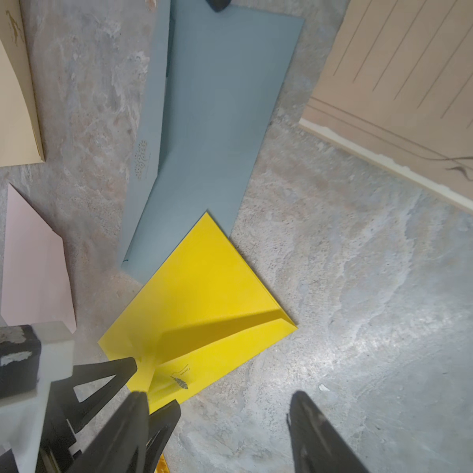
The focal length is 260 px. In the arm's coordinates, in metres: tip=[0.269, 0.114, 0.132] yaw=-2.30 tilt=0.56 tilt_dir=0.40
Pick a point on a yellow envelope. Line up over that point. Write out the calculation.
Yellow envelope: at (202, 319)
Spot straight below the gripper: (296, 288)
Error right in the picture ≈ -0.081 m
Error up in the picture ≈ -0.041 m
Picture right, in the arm's axes = (cos(yaw), sin(yaw)) = (cos(-2.30), sin(-2.30)) = (-0.666, -0.746)
Picture up, in the arm's axes = (-sin(yaw), cos(yaw)) = (0.746, -0.666)
Move = error right × picture right + error up × picture up = -0.081 × (-0.666, -0.746) + (-0.041) × (0.746, -0.666) = (0.023, 0.088) m
Target = tip + move = (0.269, 0.114) + (0.023, 0.088) = (0.292, 0.202) m
Distance to move = √(0.023² + 0.088²) = 0.091 m
Lined up before the move (within 0.02 m)? 0.091 ≥ 0.02, so no
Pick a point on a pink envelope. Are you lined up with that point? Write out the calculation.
Pink envelope: at (36, 296)
Spot straight below the gripper: (296, 288)
Error right in the picture ≈ -0.352 m
Error up in the picture ≈ -0.074 m
Picture right, in the arm's axes = (cos(yaw), sin(yaw)) = (cos(-2.30), sin(-2.30)) = (-0.666, -0.746)
Picture up, in the arm's axes = (-sin(yaw), cos(yaw)) = (0.746, -0.666)
Move = error right × picture right + error up × picture up = -0.352 × (-0.666, -0.746) + (-0.074) × (0.746, -0.666) = (0.179, 0.312) m
Target = tip + move = (0.269, 0.114) + (0.179, 0.312) = (0.448, 0.426) m
Distance to move = √(0.179² + 0.312²) = 0.360 m
Lined up (within 0.02 m)? 0.360 ≥ 0.02, so no
